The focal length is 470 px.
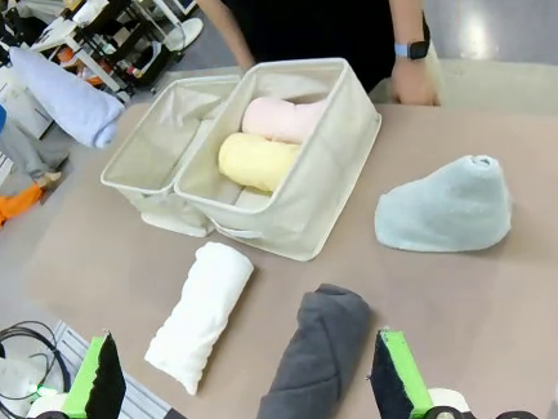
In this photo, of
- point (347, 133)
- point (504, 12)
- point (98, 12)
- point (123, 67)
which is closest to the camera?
point (347, 133)

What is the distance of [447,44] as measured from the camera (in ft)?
6.73

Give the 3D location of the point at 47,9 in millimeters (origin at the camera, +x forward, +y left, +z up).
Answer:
(3293, 1897, 1659)

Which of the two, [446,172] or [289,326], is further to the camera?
[289,326]

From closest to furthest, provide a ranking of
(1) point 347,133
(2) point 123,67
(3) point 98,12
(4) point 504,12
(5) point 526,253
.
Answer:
1. (5) point 526,253
2. (1) point 347,133
3. (4) point 504,12
4. (3) point 98,12
5. (2) point 123,67

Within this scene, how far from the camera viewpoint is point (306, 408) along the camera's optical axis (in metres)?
0.50

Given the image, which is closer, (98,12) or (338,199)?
(338,199)

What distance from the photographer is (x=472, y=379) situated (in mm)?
486

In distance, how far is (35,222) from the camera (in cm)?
312.1

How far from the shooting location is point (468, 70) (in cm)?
190.5

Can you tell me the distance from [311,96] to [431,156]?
9.40 inches

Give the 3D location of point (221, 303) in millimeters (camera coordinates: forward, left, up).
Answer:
(662, 83, -136)

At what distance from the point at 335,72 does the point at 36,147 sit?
3220mm

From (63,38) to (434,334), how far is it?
320.7 cm

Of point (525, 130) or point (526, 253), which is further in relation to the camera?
point (525, 130)

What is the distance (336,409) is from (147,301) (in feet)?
1.38

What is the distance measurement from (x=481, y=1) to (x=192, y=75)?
1.94m

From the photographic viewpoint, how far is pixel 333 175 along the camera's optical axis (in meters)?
0.68

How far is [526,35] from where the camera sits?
184.0 cm

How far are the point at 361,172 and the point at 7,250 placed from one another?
3289mm

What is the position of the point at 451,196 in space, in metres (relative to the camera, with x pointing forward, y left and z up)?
(0.460, -0.178, 0.013)

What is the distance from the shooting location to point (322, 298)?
1.830ft

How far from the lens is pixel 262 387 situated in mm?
614
